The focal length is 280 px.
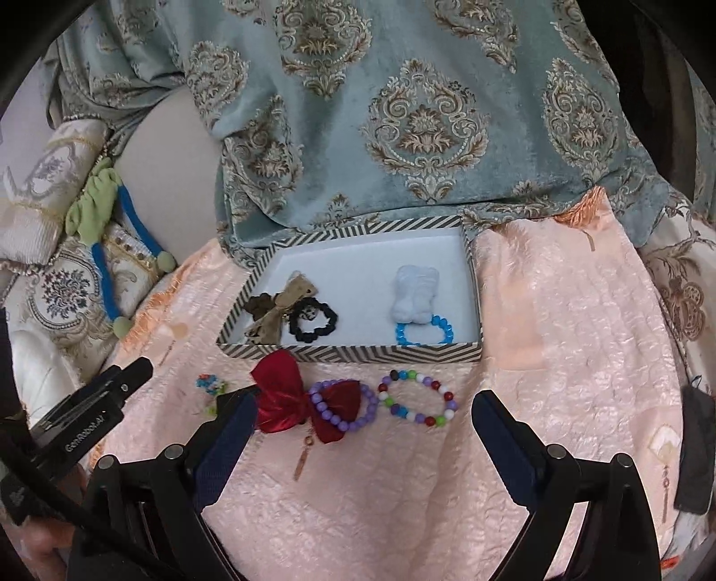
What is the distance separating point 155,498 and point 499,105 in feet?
1.708

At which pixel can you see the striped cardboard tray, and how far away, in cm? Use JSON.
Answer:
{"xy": [358, 353], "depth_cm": 28.0}

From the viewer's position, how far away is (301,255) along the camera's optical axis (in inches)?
18.78

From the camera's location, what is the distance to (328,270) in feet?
1.400

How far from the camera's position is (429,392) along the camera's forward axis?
0.255m

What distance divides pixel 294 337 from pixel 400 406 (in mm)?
170

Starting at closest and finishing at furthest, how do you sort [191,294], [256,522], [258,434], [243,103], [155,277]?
[256,522], [258,434], [243,103], [191,294], [155,277]

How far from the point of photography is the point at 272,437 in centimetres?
26.2

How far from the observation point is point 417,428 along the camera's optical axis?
9.14 inches

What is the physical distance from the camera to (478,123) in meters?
0.333

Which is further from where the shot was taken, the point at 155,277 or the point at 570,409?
the point at 155,277

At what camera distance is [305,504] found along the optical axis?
0.671ft

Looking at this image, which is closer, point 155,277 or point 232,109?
point 232,109

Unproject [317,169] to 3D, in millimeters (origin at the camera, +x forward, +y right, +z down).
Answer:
(453, -79, -275)

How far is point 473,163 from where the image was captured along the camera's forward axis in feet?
1.223

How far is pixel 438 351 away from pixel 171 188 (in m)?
0.786

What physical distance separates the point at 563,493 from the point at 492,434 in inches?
1.58

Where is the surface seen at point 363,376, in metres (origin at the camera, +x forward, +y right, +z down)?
(0.289, 0.003, 0.063)

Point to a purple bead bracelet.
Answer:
(345, 405)
